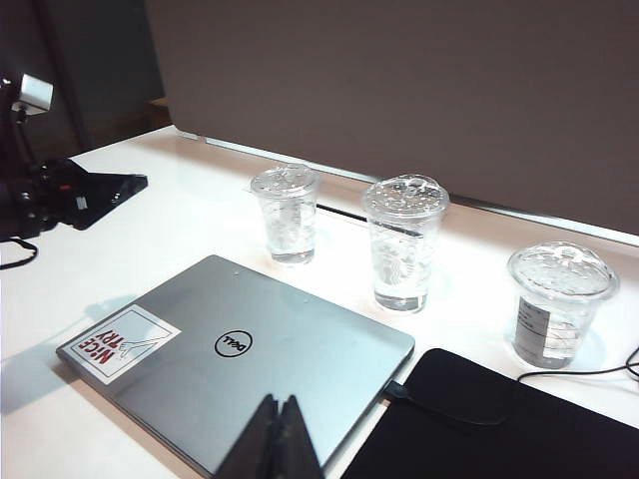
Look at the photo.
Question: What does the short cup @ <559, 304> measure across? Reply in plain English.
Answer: The short cup @ <559, 304>: about 8.7 cm.

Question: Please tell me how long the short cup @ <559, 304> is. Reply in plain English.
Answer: close to 12.3 cm

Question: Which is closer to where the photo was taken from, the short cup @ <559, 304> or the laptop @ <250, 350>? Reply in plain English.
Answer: The short cup, by the look of it.

